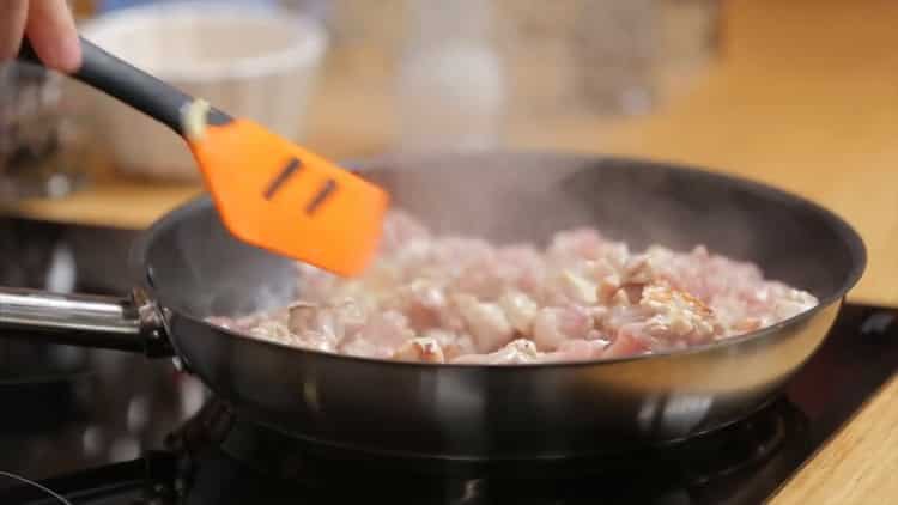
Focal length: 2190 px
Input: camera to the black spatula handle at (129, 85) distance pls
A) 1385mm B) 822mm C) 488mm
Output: B)
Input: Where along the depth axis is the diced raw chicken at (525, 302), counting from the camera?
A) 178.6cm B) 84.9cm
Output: B)
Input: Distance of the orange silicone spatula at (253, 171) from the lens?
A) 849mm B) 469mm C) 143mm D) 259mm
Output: A)
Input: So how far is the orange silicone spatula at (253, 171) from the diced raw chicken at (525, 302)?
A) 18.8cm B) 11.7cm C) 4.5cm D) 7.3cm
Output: B)
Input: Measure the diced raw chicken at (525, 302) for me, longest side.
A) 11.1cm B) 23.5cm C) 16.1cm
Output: B)
